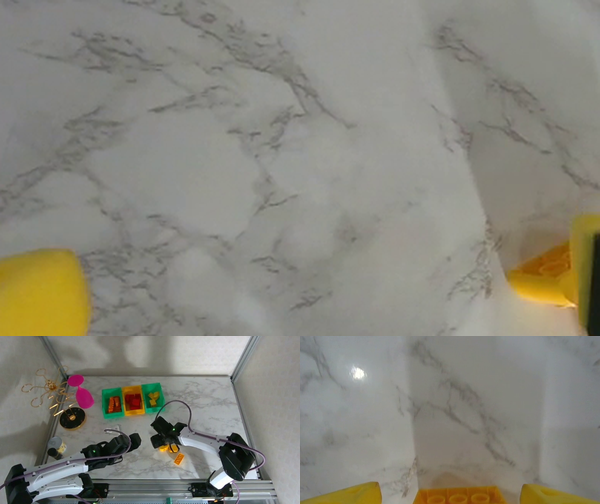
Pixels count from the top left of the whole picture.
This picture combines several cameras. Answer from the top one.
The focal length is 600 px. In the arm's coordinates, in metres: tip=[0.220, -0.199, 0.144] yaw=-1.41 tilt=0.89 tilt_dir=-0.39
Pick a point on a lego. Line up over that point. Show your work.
Lego: at (544, 270)
Spot straight below the gripper: (178, 248)
Error right in the picture ≈ 0.157 m
Error up in the picture ≈ -0.011 m
Picture right, in the arm's axes = (cos(yaw), sin(yaw)) = (cos(-1.41), sin(-1.41)) = (0.160, -0.987)
Picture up, in the arm's axes = (-sin(yaw), cos(yaw)) = (0.987, 0.160)
Move = error right × picture right + error up × picture up = 0.157 × (0.160, -0.987) + (-0.011) × (0.987, 0.160) = (0.014, -0.157) m
Goal = tip + move = (0.220, -0.199) + (0.014, -0.157) = (0.234, -0.356) m
Length of the move = √(0.014² + (-0.157)²) = 0.158 m
Lined up before moving (within 0.02 m)? 0.158 ≥ 0.02, so no
